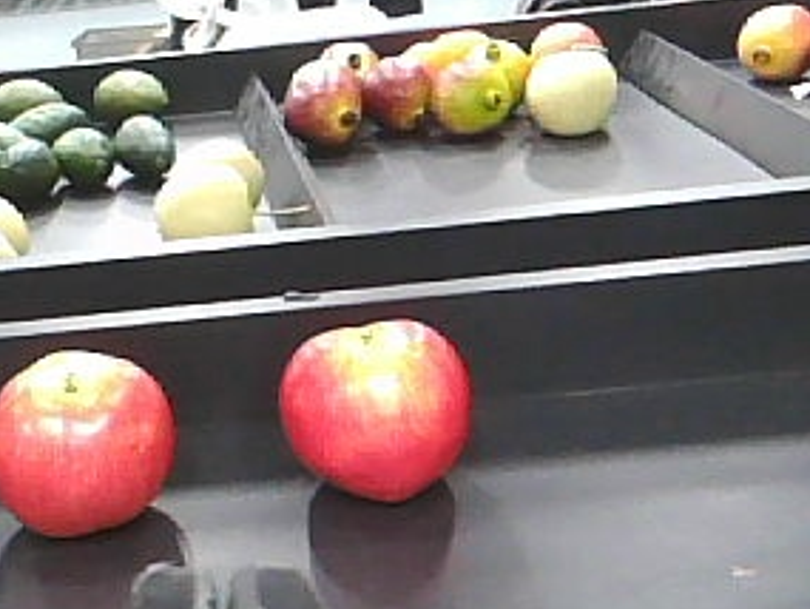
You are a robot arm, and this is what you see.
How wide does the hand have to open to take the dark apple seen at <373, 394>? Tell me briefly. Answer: Close to 96 mm.
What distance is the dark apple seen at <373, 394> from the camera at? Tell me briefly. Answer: Around 689 mm.
